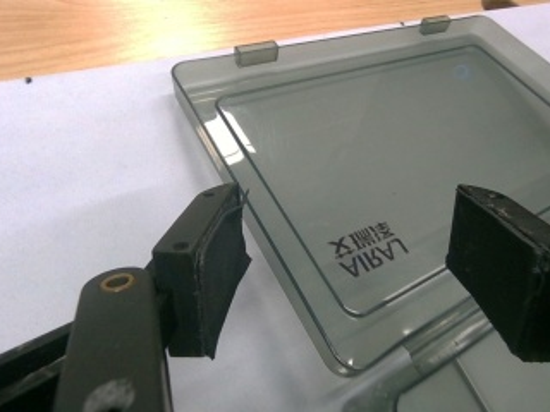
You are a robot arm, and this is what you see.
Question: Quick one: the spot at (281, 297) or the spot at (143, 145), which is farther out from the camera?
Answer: the spot at (143, 145)

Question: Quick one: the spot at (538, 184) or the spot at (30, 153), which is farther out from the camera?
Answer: the spot at (538, 184)

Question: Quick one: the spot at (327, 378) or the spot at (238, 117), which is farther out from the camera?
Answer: the spot at (238, 117)

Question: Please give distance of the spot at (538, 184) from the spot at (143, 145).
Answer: 18.9 cm

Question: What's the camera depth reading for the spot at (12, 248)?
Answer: 12.8 cm

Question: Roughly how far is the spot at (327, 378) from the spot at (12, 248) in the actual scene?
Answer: 11.1 cm

